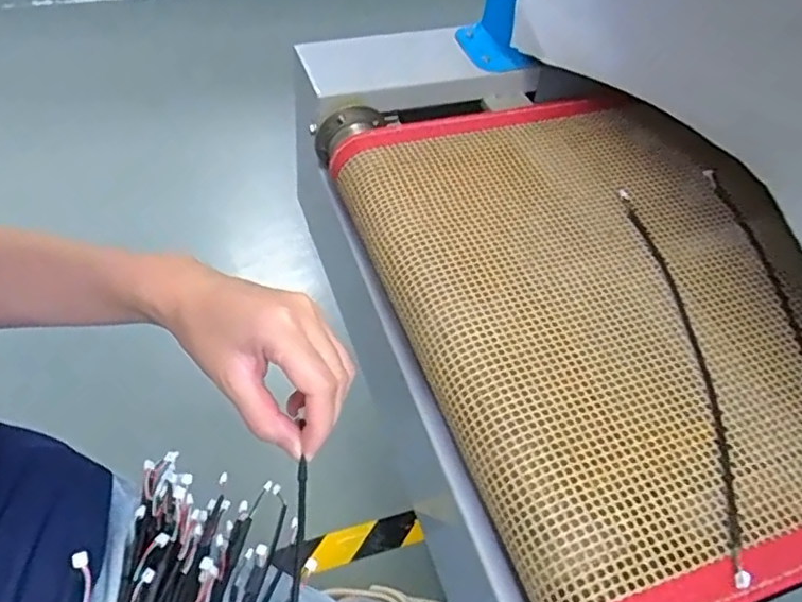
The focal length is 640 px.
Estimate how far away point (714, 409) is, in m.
0.401
